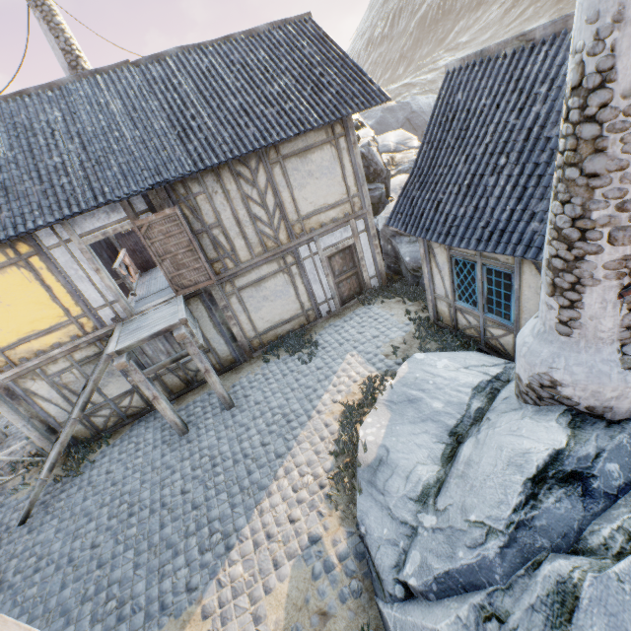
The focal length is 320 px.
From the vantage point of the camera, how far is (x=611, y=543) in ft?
11.2

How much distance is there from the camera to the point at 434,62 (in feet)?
186

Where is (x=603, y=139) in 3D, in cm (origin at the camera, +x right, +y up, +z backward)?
(275, 168, -301)

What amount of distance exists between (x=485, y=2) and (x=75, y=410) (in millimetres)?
95537

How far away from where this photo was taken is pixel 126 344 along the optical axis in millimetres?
7262

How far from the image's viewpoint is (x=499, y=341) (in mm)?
7277

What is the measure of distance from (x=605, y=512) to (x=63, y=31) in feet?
58.9

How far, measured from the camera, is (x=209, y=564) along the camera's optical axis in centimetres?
568

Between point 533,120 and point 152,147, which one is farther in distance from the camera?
point 152,147

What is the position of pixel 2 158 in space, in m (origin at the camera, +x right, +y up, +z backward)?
(-7.45, 3.74, -7.51)

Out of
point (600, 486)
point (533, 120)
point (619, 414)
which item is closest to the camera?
point (600, 486)

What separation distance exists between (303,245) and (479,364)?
238 inches

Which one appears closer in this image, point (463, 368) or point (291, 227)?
point (463, 368)

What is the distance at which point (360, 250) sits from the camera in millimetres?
10938

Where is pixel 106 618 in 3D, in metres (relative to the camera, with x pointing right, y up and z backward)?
(-3.61, -5.25, -5.46)

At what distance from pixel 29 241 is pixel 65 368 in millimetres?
3413

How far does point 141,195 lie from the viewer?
25.8 feet

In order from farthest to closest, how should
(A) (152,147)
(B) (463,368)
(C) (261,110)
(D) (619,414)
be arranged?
(C) (261,110) → (A) (152,147) → (B) (463,368) → (D) (619,414)

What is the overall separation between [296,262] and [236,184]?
288 cm

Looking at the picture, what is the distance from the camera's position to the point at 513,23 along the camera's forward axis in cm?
4962

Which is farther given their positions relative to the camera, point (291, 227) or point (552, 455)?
point (291, 227)

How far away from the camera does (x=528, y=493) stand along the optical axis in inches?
149

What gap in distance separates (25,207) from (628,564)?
1125cm
